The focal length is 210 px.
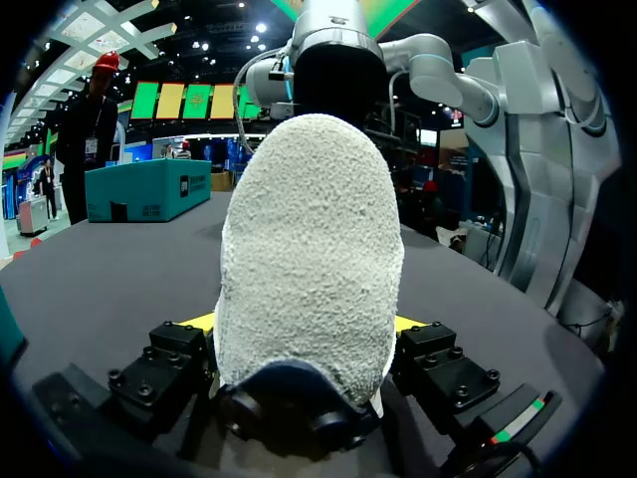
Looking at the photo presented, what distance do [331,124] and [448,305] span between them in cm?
22.1

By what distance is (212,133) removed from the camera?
14.002 feet

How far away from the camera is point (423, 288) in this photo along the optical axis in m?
0.23

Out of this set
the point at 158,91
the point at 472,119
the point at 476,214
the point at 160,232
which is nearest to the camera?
the point at 160,232

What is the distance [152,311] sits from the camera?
0.14m

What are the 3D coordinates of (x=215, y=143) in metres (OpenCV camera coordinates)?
(-2.206, -2.169, 4.145)

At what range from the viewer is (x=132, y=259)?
0.690 ft

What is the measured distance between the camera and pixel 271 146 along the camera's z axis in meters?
0.06

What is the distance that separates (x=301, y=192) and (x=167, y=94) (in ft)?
21.16

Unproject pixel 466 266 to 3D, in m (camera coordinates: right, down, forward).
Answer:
(0.279, 0.051, 0.303)

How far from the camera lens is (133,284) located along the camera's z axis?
0.533 ft

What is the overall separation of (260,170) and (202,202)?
2.217ft

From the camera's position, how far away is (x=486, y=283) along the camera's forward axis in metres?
0.24

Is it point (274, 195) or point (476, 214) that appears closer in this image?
point (274, 195)

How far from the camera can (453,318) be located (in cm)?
16.6

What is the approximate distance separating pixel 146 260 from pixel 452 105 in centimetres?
71.7

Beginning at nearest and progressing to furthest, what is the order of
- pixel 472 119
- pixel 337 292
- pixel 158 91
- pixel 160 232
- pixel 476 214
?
pixel 337 292 → pixel 160 232 → pixel 472 119 → pixel 476 214 → pixel 158 91

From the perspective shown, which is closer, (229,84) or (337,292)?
(337,292)

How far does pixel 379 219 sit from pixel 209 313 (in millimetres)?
155

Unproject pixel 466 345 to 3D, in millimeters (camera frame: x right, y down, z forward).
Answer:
(133, 92, 127)

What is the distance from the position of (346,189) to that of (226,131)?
5.39 meters

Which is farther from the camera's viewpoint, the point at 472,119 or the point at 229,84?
the point at 229,84

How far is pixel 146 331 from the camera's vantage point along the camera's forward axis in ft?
0.37
